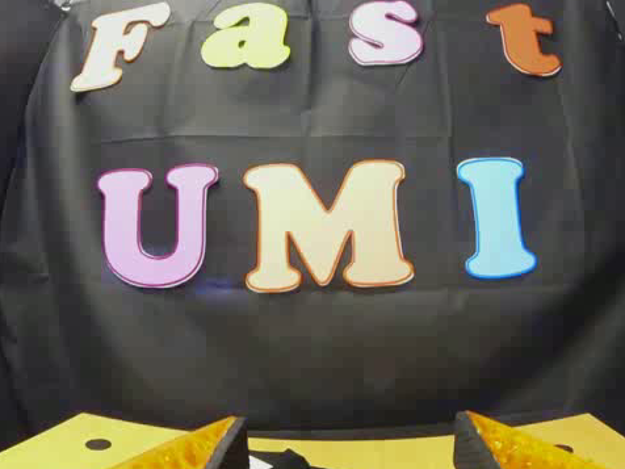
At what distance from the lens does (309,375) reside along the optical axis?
2.826 feet

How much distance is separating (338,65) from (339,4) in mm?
237

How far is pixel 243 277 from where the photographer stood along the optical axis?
89.9 centimetres

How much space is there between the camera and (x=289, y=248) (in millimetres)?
903

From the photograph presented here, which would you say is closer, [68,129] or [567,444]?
[567,444]

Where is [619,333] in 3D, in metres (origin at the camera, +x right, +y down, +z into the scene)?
(0.723, 0.253, 0.813)

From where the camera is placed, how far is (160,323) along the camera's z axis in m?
0.896

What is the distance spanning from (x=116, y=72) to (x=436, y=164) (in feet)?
2.777

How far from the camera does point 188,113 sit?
0.974m

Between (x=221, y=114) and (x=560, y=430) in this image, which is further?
(x=221, y=114)

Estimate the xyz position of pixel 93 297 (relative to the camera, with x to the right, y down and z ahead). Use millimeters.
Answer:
(-511, 156, 906)

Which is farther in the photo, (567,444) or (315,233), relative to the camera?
(315,233)

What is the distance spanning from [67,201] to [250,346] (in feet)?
1.909

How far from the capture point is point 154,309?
902mm

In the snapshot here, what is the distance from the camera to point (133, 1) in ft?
3.333

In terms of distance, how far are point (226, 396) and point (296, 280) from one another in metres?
0.327

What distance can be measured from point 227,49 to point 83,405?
3.524ft

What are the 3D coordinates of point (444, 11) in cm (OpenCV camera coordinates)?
(33.7, -68.6, 98.1)

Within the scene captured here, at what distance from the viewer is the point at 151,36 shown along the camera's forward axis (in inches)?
39.57

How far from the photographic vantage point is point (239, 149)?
95.2 cm

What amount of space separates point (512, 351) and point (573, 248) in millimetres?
294
